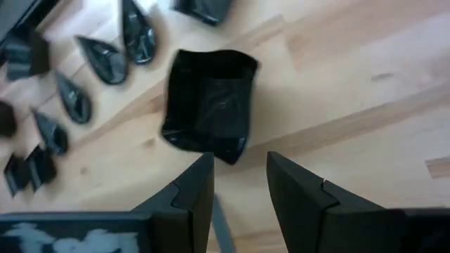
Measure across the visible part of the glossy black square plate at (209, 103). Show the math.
Actual size ≈ 7.7 cm
Edge pixels: (166, 98), (249, 109)
Size in the image = √((249 - 166)² + (109 - 98)²) = 84 px
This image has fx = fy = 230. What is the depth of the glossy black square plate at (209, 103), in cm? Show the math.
Depth = focal length × actual size / size in the image = 230 × 7.7 / 84 = 21.1 cm
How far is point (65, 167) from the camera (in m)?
0.359
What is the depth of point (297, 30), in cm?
18.5
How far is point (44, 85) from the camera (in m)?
0.392
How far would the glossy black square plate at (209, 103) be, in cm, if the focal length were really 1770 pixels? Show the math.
Depth = focal length × actual size / size in the image = 1770 × 7.7 / 84 = 162.2 cm
